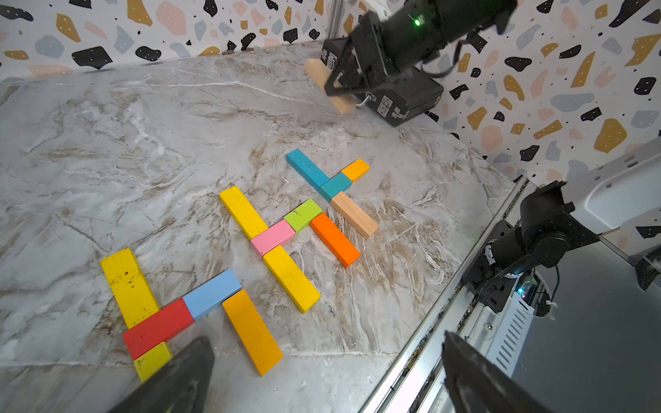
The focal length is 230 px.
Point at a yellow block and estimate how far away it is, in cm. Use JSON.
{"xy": [258, 340], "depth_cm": 26.4}
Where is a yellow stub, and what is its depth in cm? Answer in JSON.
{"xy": [127, 281], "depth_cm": 26.5}
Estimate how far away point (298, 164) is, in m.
0.425
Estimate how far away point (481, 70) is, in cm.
58.7
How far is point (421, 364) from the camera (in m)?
0.309
